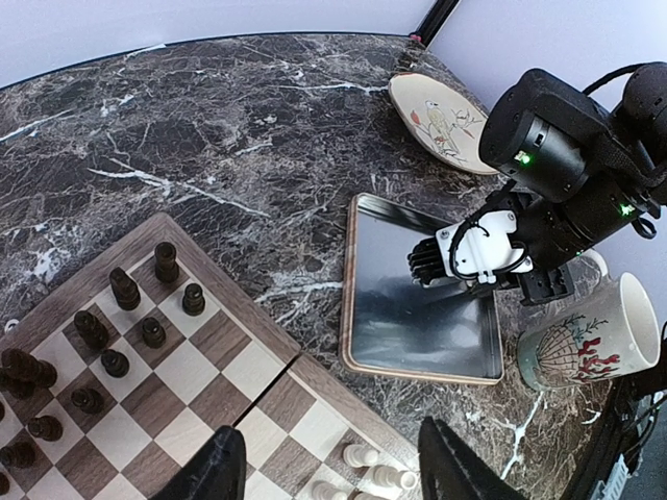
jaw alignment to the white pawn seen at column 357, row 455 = right 18 mm, down 113 mm
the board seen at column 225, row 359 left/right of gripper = left
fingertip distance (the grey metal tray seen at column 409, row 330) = 223 mm
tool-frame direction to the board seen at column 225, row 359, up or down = down
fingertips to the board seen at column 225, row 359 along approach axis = 105 mm
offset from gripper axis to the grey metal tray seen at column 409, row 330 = right 70 mm, down 99 mm
